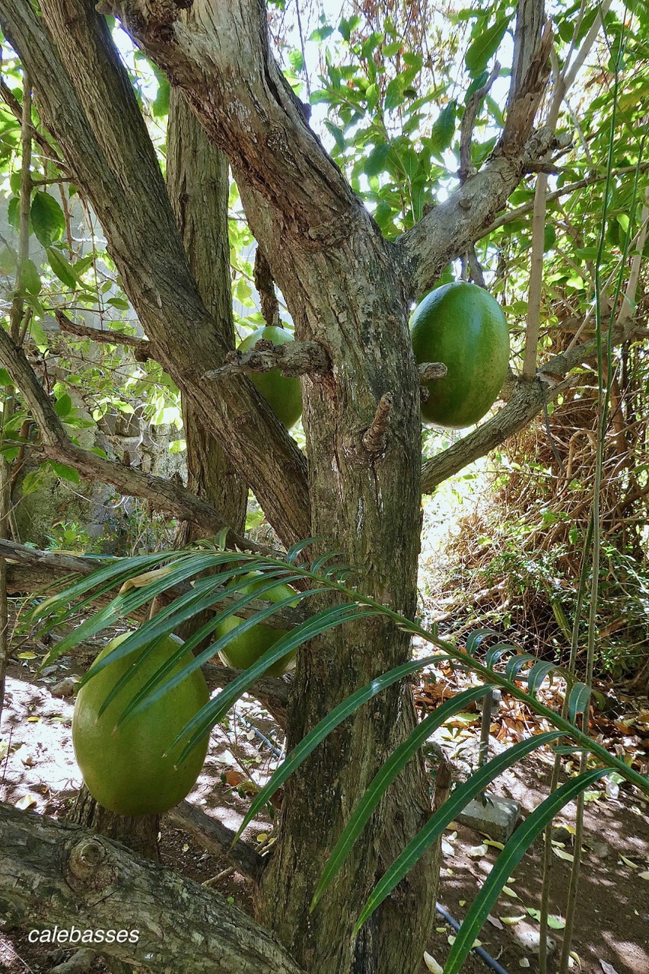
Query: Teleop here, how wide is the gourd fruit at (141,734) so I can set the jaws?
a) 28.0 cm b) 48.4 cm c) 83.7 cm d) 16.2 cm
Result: d
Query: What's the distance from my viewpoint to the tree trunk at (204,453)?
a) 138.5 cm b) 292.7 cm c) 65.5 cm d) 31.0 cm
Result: a
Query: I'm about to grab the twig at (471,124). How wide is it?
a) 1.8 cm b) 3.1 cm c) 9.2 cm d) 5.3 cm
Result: a
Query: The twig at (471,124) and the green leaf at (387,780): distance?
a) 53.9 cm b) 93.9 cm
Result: b
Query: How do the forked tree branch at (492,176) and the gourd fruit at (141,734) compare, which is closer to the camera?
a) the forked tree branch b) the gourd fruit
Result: b
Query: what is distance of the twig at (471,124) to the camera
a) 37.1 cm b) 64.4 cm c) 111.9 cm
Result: c
